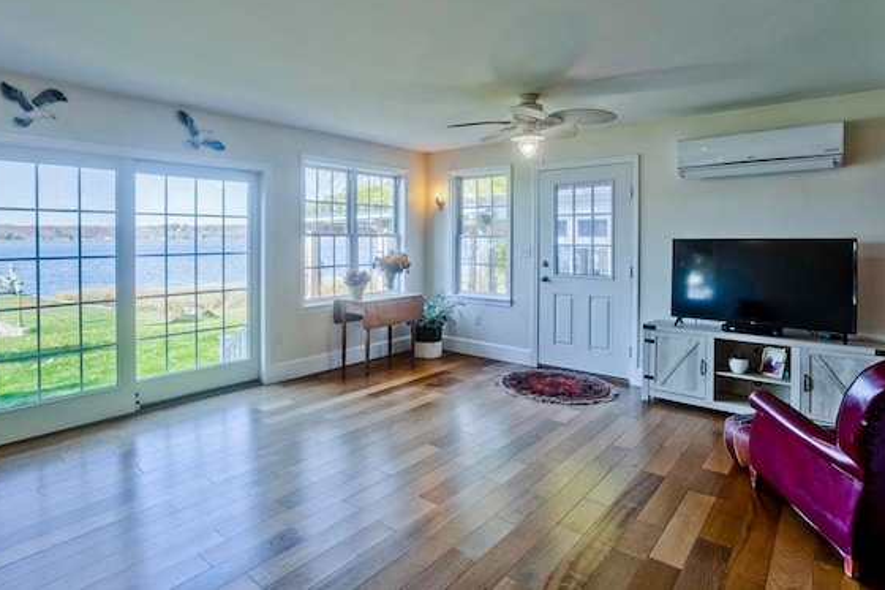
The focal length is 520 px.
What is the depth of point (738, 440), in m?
3.043
